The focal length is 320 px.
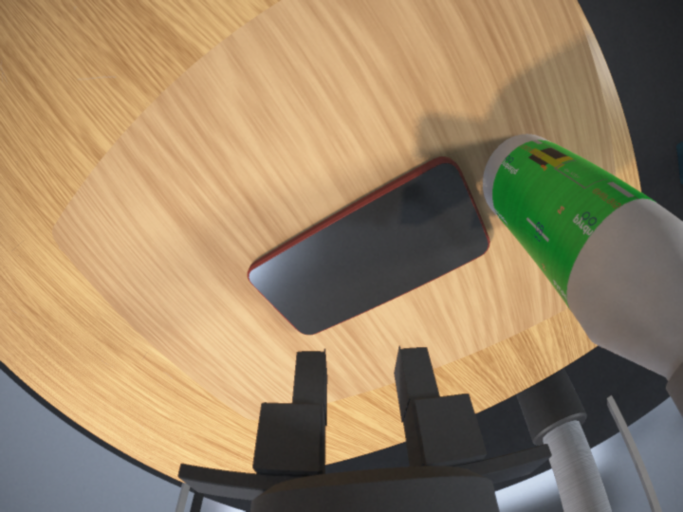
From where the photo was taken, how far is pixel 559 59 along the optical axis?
0.422ft

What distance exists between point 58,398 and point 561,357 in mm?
774

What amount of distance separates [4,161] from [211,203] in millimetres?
219

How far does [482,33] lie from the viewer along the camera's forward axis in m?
0.127

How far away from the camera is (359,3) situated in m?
0.123

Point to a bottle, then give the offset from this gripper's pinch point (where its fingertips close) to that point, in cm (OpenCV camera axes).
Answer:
[597, 249], offset (7.5, -4.9, -5.5)

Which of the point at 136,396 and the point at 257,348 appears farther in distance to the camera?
the point at 136,396

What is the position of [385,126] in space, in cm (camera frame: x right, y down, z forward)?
(2.3, -6.8, 15.9)

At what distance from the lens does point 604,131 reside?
0.485 ft

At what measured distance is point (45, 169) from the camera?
0.165 metres

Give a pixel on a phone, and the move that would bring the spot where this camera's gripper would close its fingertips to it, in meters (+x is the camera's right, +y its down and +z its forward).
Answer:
(375, 249), offset (0.011, -0.050, 0.055)

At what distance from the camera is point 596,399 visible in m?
1.821

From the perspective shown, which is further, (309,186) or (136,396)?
(136,396)

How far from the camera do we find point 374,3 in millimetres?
123

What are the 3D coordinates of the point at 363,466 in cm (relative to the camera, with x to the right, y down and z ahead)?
(18.2, 172.3, 222.2)

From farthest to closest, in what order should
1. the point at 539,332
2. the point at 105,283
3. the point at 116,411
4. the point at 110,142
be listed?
the point at 116,411, the point at 539,332, the point at 105,283, the point at 110,142

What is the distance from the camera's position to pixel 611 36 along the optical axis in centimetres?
62.0

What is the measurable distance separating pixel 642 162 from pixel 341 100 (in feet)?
4.706

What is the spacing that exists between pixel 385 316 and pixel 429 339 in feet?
0.154
